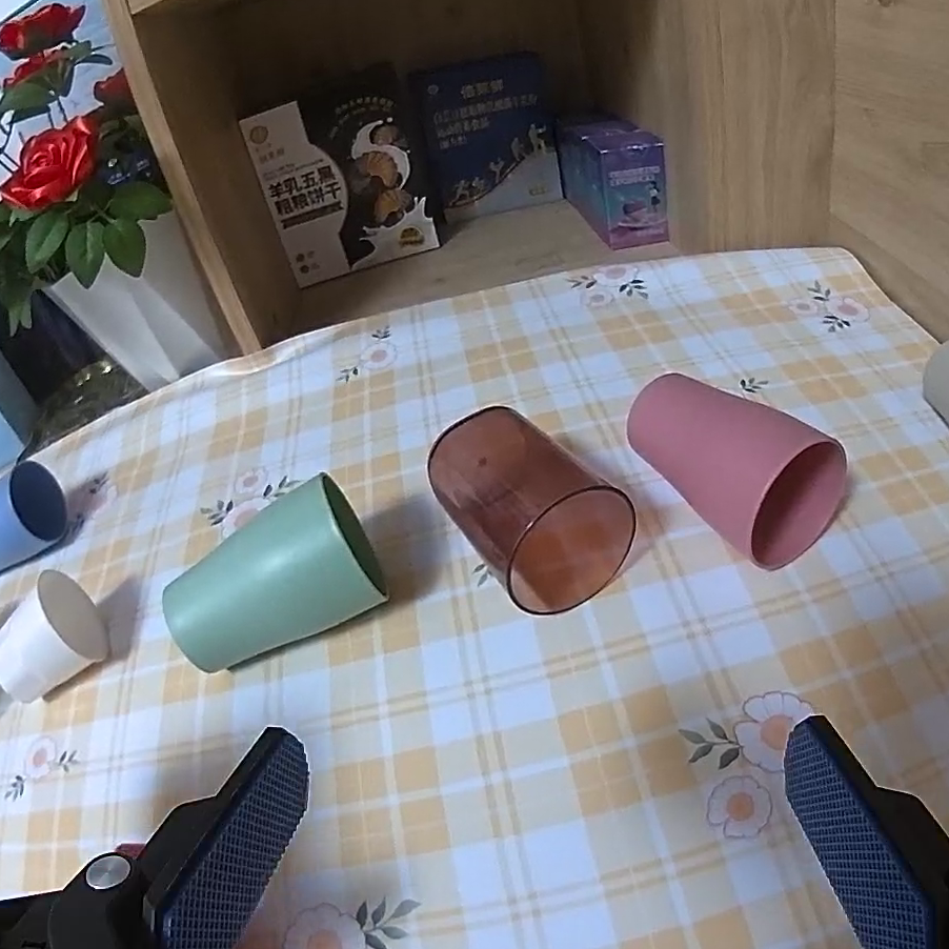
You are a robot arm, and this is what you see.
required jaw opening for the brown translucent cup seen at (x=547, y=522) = 0.062 meters
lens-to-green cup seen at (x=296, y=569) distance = 0.287 meters
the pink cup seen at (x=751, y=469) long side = 0.122 meters
